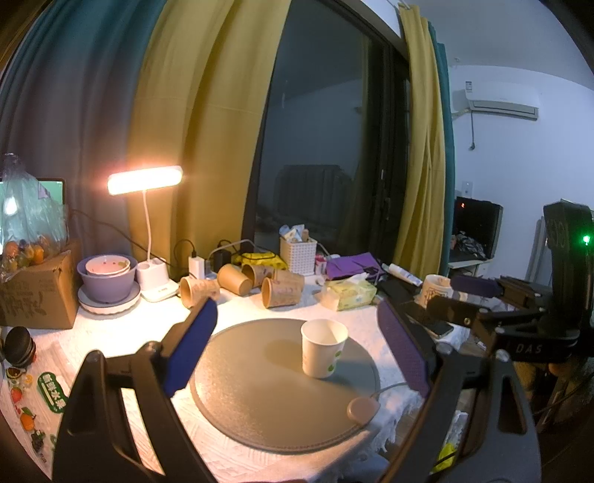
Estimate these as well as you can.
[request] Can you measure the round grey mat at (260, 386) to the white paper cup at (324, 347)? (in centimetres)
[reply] Best guess: 11.7 cm.
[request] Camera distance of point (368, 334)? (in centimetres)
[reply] Estimated at 44.7 cm.
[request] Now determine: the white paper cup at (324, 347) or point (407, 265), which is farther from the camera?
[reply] point (407, 265)
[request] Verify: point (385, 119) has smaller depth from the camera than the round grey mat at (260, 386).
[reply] No
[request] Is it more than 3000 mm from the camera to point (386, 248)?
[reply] No
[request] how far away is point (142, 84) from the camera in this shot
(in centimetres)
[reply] About 34.1 cm.
